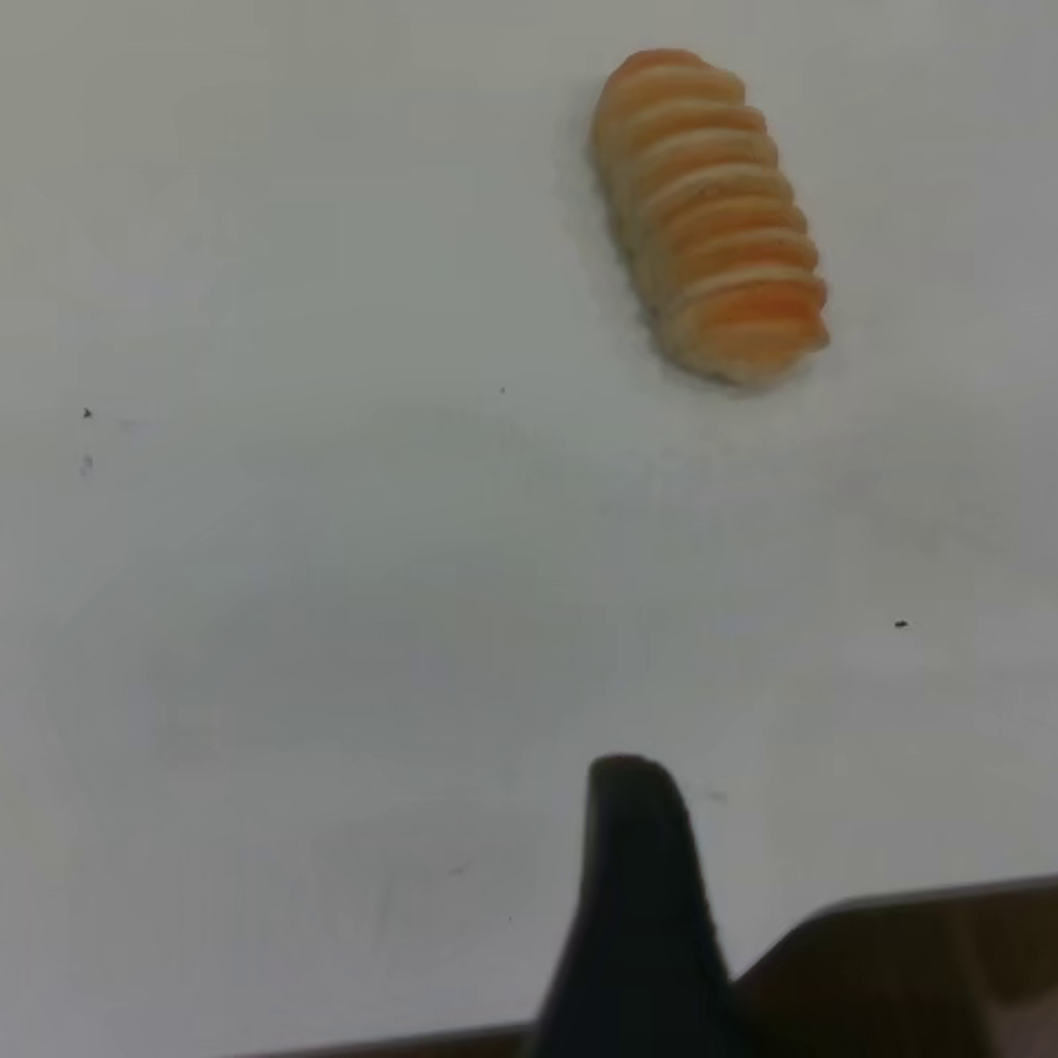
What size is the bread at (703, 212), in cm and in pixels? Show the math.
Actual span ≈ 14.0 cm
Endpoints: (640, 53), (771, 380)
Span in the image = √((771 − 640)² + (380 − 53)²) = 352 px
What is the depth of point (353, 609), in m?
0.451
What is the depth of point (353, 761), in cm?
42.3
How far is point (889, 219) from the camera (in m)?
0.539
